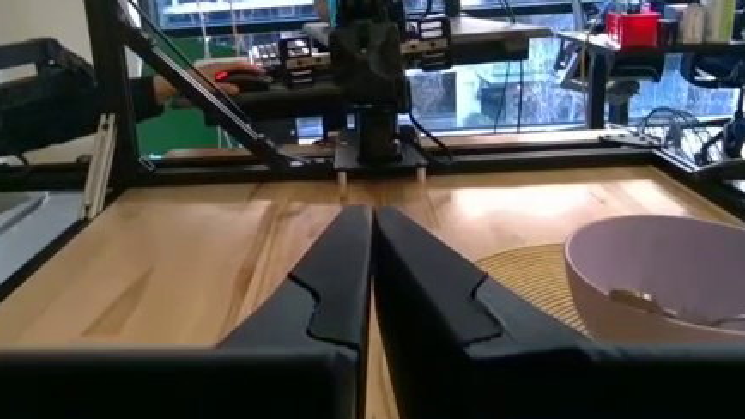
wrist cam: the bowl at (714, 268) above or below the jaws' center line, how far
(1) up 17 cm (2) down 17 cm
2
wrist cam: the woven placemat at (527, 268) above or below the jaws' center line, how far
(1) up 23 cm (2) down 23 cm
2
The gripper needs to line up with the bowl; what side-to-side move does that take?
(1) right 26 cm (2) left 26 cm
1
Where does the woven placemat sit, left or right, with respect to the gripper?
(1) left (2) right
2
